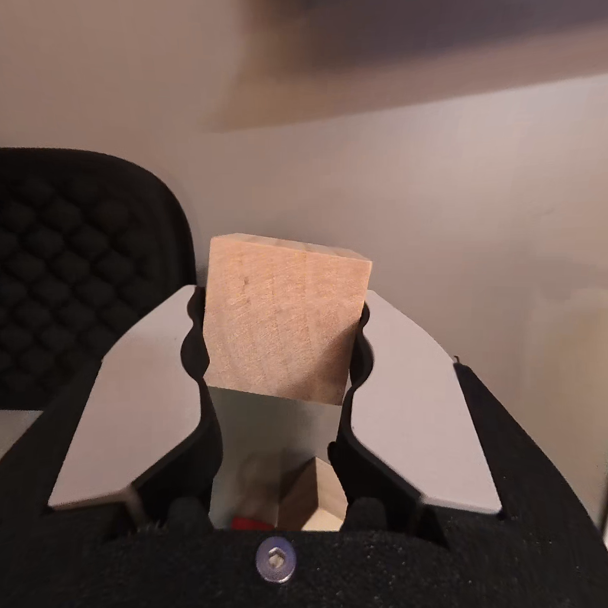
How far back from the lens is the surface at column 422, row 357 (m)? 0.095
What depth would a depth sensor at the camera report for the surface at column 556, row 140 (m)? 0.166
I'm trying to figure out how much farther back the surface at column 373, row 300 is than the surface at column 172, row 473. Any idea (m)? 0.057
